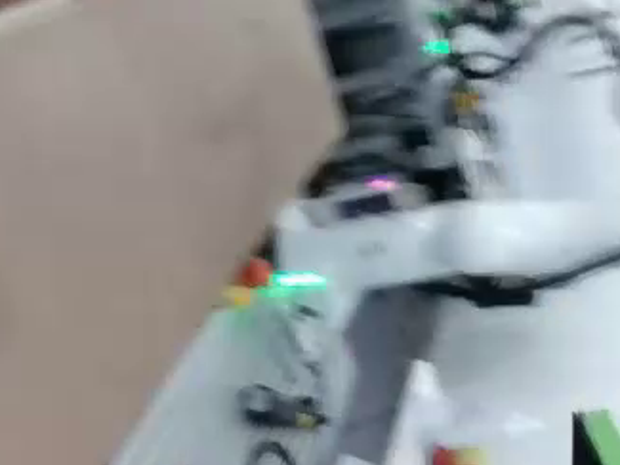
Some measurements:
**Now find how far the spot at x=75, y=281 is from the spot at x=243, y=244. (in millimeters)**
About 367 millimeters

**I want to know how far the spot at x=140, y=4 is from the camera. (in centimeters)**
About 75.1 centimeters

